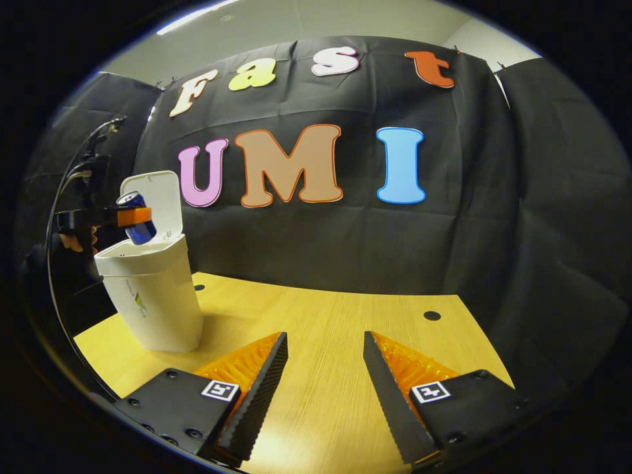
<question>Camera-to-point at (231,218) range (centimetres)?</question>
<answer>75.6 cm</answer>
<question>Can you estimate how far the point at (145,271) is from the wooden table near (330,328) (centimetres)?</question>
<answer>44.3 cm</answer>
<question>camera to the wooden table near (330,328) distance pls
(Unit: centimetres)</question>
<answer>49.4 cm</answer>
